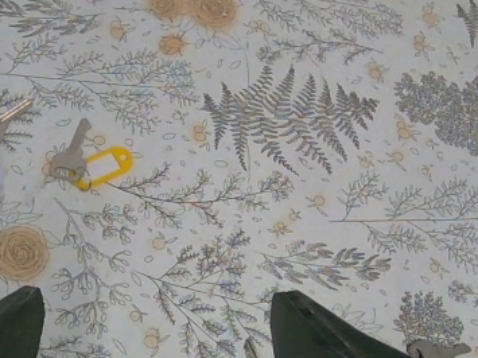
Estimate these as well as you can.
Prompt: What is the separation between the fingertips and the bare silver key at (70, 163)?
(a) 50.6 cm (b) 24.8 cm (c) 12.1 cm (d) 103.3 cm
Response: b

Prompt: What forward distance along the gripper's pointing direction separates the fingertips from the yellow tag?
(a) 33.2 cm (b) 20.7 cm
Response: b

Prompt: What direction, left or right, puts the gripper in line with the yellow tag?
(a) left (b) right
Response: a

